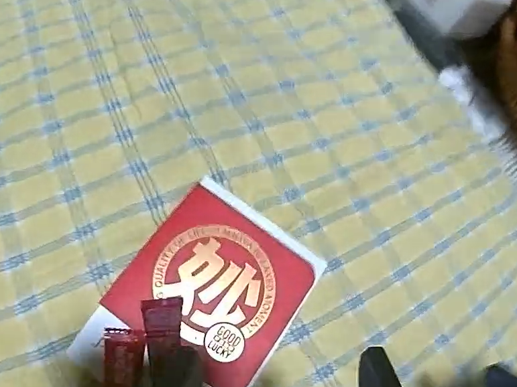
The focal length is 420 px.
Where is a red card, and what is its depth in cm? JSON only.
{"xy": [241, 280], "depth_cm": 25.3}
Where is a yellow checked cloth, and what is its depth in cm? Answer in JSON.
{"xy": [54, 99], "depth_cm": 25.5}
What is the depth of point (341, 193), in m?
0.298
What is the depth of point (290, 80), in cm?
32.1
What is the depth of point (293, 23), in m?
0.349
